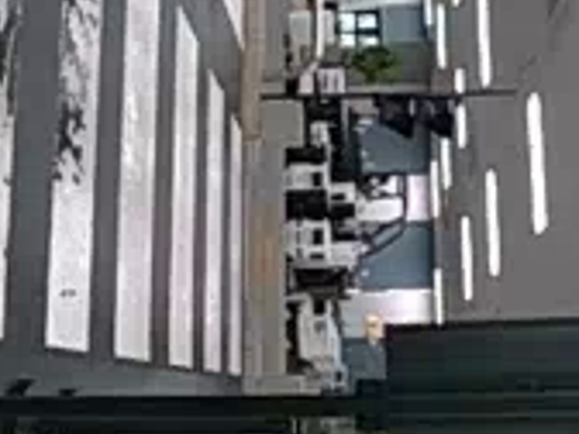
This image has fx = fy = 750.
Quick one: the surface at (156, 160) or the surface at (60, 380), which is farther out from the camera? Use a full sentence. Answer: Out of the surface at (60, 380) and the surface at (156, 160), the one further from the camera is the surface at (156, 160).
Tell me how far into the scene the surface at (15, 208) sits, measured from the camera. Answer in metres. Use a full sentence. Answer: The surface at (15, 208) appears at a camera distance of 2.42m.
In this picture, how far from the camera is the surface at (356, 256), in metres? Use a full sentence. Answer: The camera sees the surface at (356, 256) at a depth of 7.66m.
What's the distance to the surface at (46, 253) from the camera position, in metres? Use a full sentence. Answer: From the lens, the surface at (46, 253) is about 2.62m away.
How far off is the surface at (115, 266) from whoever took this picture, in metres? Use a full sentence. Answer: Measured from the camera, the surface at (115, 266) is 3.32m away.
